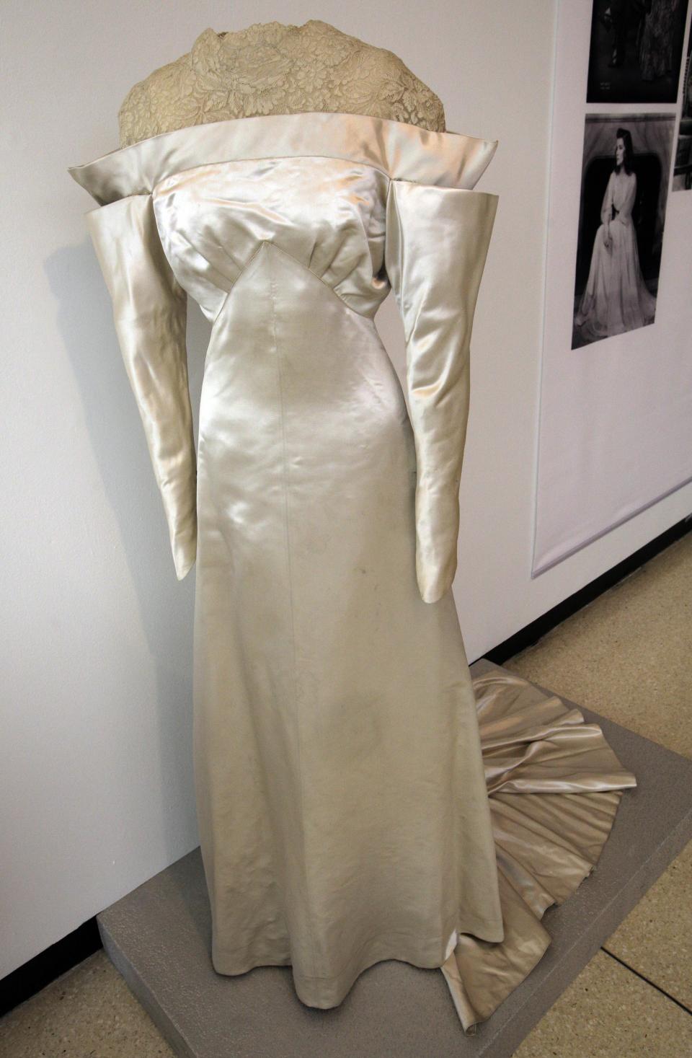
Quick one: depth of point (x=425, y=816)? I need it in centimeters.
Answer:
Estimated at 176.3 centimeters.
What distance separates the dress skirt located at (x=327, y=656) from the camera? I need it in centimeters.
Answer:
161.2 centimeters.
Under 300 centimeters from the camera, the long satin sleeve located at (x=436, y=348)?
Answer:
Yes
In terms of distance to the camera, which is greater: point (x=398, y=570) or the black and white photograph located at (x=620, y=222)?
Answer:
That's the black and white photograph located at (x=620, y=222).
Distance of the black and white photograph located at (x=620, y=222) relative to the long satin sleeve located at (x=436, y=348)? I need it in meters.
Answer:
I get 1.427 meters.
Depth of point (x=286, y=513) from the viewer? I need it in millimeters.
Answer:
Somewhere near 1546 millimeters.
